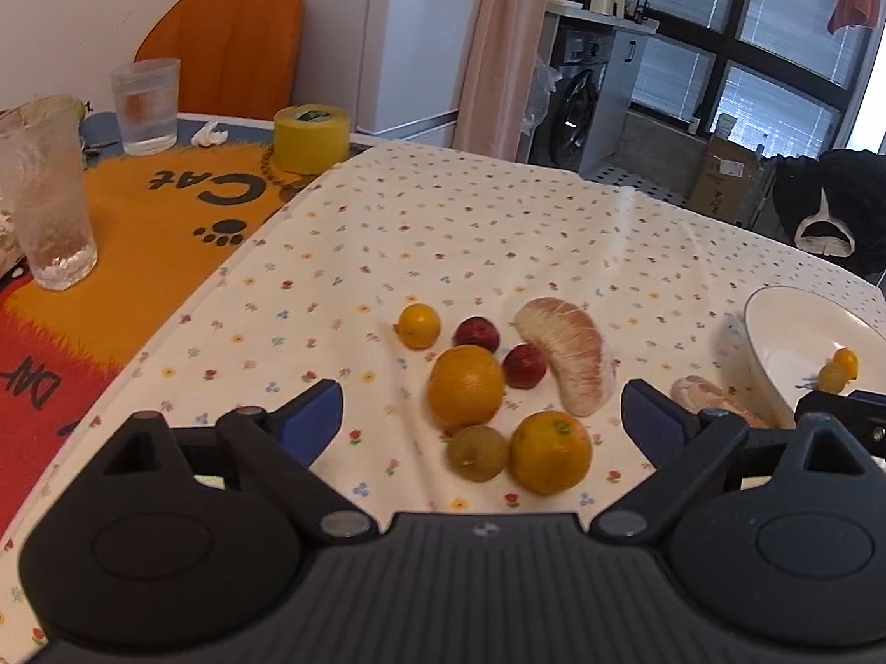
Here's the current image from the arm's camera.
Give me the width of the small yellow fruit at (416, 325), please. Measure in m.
The span of the small yellow fruit at (416, 325) from edge to edge is 0.026 m.

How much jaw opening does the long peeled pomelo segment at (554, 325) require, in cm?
A gripper closing on the long peeled pomelo segment at (554, 325) needs an opening of about 3.6 cm.

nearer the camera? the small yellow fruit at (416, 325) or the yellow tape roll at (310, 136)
When the small yellow fruit at (416, 325) and the yellow tape roll at (310, 136) are compared by distance to the camera, the closer is the small yellow fruit.

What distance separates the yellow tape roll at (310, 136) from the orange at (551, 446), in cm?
The distance from the yellow tape roll at (310, 136) to the orange at (551, 446) is 35.7 cm.

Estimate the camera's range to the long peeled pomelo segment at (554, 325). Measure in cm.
The long peeled pomelo segment at (554, 325) sits 29.2 cm from the camera.

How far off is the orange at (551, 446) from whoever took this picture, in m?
Along the camera's viewing axis, the orange at (551, 446) is 0.201 m out.

